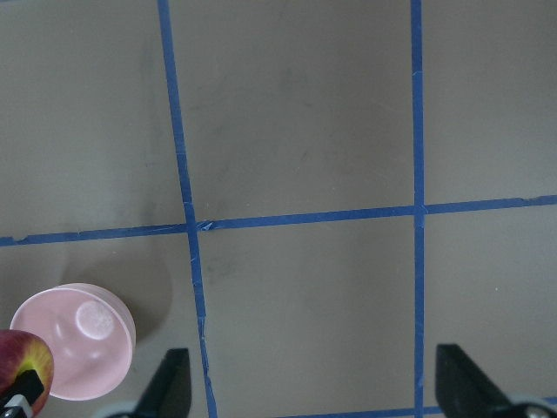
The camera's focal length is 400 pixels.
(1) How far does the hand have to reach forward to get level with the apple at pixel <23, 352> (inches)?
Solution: Roughly 5.7 in ahead of the tips.
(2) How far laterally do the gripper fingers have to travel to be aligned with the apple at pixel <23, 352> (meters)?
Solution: About 0.213 m to the left.
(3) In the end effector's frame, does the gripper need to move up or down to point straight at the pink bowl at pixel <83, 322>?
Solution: You'd move down.
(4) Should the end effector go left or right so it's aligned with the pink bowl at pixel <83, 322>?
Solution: Looks like left.
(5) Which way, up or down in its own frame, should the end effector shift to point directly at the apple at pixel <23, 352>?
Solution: Shift down.
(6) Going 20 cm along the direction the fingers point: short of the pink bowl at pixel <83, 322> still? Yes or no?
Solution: Yes.
